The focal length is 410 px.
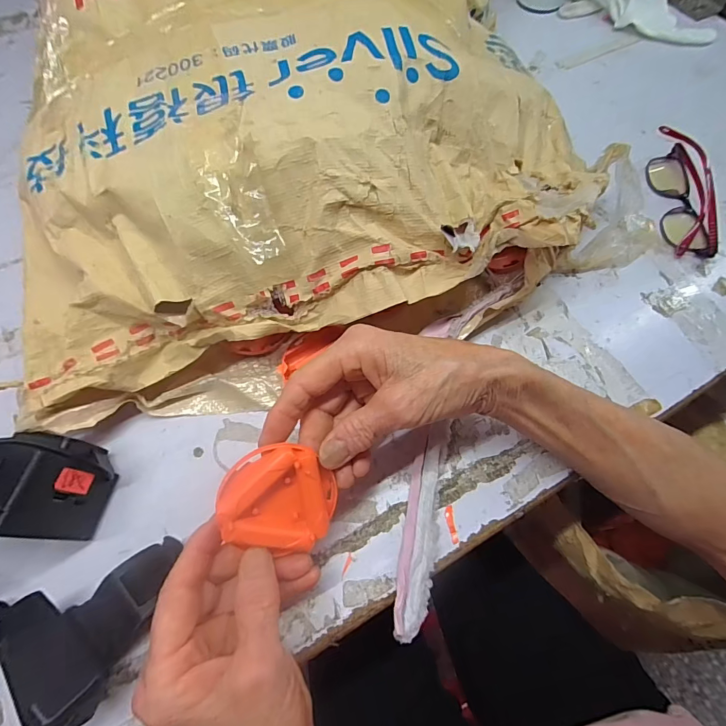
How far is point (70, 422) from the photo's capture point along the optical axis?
28.9cm

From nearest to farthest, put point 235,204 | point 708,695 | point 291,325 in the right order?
point 235,204
point 291,325
point 708,695

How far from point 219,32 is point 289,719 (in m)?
0.413

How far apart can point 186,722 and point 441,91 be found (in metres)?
0.382

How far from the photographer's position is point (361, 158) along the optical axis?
0.254 metres

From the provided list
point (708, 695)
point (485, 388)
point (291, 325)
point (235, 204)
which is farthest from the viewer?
point (708, 695)

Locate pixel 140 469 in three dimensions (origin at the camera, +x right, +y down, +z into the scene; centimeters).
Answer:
(-15.6, 7.5, 30.9)

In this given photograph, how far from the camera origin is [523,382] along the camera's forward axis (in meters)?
0.227

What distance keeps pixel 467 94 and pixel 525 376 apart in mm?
213

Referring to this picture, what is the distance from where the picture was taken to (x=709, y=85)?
1.462 feet

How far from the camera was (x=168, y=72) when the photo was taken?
28.5cm

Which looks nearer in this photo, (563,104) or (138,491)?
(138,491)

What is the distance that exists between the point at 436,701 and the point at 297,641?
308 mm

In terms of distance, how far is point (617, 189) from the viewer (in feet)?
1.155

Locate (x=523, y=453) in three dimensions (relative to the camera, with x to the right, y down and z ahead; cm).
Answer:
(11.7, 6.5, 28.8)

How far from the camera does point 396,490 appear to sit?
286 millimetres

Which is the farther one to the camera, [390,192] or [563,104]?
[563,104]

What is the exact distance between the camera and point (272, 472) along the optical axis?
8.85 inches

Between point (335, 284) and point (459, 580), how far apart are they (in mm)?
412

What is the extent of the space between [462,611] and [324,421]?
381mm

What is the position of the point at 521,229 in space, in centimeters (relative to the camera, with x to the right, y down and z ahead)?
(11.1, -9.3, 26.9)

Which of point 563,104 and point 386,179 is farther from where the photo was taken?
point 563,104

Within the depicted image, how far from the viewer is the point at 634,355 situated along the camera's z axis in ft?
1.013
